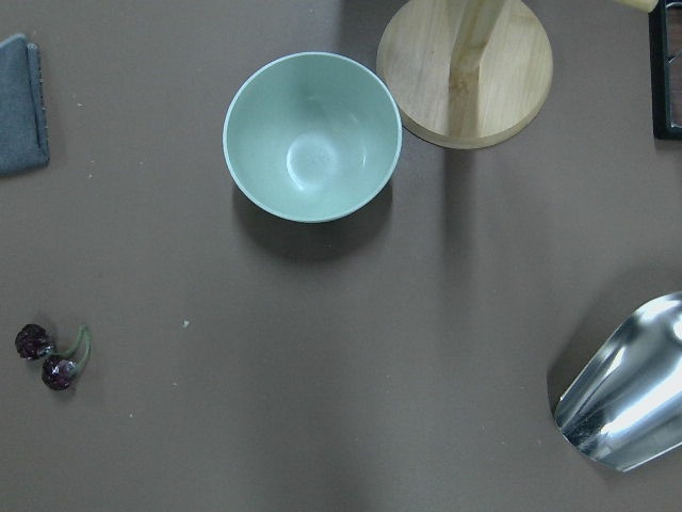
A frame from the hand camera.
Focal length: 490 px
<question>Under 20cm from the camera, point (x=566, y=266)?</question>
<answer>no</answer>
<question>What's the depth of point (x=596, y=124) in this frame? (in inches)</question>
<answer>16.5in</answer>
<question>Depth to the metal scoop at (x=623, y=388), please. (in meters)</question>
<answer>0.364m</answer>
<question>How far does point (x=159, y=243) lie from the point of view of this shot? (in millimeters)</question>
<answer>417mm</answer>
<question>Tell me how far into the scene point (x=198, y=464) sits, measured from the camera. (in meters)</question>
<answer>0.388m</answer>
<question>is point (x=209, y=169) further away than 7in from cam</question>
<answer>yes</answer>
